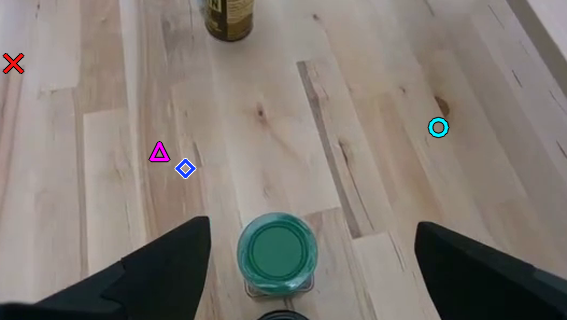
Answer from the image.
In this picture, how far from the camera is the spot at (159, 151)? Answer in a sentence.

The photo places the spot at (159, 151) at a depth of 33.1 centimetres.

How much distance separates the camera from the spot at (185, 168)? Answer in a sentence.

The estimated depth of the spot at (185, 168) from the camera is 32.4 centimetres.

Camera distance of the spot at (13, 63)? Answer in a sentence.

The distance between the lens and the spot at (13, 63) is 36.6 centimetres.

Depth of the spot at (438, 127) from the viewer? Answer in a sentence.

From the look of it, the spot at (438, 127) is 35.4 centimetres from the camera.

